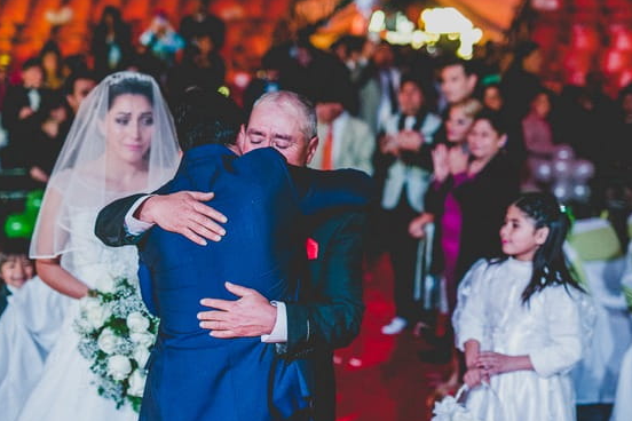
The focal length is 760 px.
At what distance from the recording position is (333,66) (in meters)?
5.31

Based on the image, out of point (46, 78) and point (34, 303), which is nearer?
point (34, 303)

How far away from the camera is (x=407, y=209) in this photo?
5043mm

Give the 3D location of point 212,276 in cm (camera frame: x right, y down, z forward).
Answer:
(-23, 15, 168)

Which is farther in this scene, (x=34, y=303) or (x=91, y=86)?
(x=91, y=86)

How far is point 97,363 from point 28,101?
3935 millimetres

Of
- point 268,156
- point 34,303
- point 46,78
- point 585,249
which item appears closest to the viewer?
point 268,156

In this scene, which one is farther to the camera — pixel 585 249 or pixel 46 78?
pixel 46 78

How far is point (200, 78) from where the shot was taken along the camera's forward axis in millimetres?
5788

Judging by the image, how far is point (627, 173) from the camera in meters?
5.34

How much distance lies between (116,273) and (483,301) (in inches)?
55.1

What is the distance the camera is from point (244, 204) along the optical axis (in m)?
1.66

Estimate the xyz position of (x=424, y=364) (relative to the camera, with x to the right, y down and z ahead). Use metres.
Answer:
(0.63, 0.89, 4.40)

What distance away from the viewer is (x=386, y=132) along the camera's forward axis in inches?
202

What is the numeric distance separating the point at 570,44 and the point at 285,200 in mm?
10843

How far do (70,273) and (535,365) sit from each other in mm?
1757

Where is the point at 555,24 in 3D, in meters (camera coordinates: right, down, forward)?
(3.67, -2.84, 11.57)

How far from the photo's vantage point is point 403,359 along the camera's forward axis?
14.6ft

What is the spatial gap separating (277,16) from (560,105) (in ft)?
27.6

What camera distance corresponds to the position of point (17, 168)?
5.60 metres

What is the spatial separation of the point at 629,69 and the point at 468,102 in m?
7.53

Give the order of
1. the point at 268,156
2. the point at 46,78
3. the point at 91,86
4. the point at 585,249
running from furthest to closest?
1. the point at 46,78
2. the point at 91,86
3. the point at 585,249
4. the point at 268,156

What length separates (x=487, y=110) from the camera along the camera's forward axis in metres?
3.94
